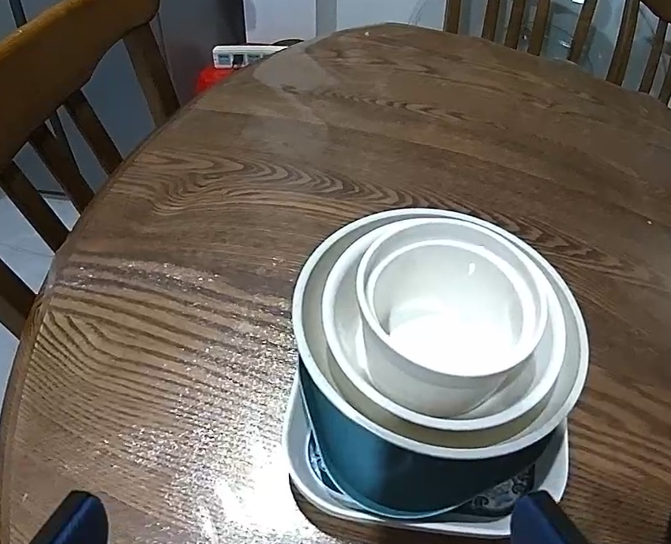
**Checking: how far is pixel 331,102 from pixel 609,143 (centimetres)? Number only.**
30.9

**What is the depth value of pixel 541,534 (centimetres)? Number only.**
8.5

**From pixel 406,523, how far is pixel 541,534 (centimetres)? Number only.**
11.9

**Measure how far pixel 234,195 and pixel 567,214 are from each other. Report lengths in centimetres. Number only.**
27.5

